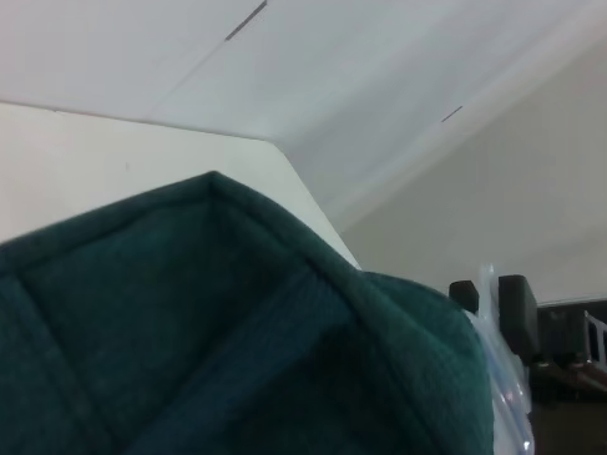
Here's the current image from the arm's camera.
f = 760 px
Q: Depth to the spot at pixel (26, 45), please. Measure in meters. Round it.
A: 0.47 meters
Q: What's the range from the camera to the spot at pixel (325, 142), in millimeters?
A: 1023 millimeters
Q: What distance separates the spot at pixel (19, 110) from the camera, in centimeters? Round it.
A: 52 centimeters
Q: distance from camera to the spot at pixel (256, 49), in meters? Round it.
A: 0.65 meters
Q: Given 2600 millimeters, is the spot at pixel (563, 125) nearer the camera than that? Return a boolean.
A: true
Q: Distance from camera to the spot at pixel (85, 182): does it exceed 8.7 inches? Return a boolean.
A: true
